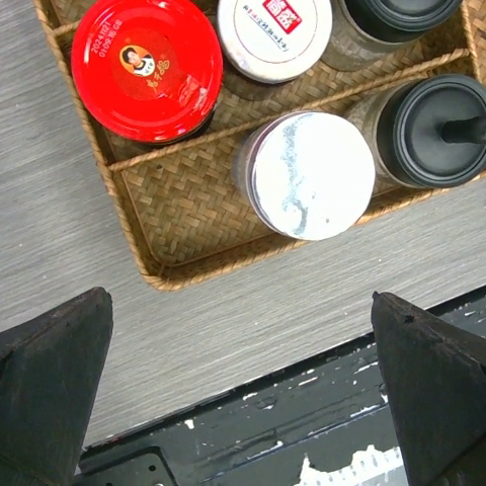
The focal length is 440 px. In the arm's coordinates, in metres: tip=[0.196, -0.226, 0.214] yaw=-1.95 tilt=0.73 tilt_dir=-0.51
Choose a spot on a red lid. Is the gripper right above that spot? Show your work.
Red lid: pixel (146, 66)
Where the gripper would land: (215, 229)
Gap right in the picture ≈ -0.036 m
Gap up in the picture ≈ 0.089 m
Picture right, in the arm's axes = (cos(yaw), sin(yaw)) = (cos(-1.95), sin(-1.95)) = (-0.370, -0.929)
Picture up, in the arm's axes = (-sin(yaw), cos(yaw)) = (0.929, -0.370)
Move = gap right * picture right + gap up * picture up = -0.036 * (-0.370, -0.929) + 0.089 * (0.929, -0.370) = (0.096, 0.001) m
New position = tip + move = (0.196, -0.226) + (0.096, 0.001) = (0.292, -0.225) m
Length of the move = sqrt(0.096^2 + 0.001^2) = 0.096 m
Lined up (within 0.02 m)? 0.096 >= 0.02, so no
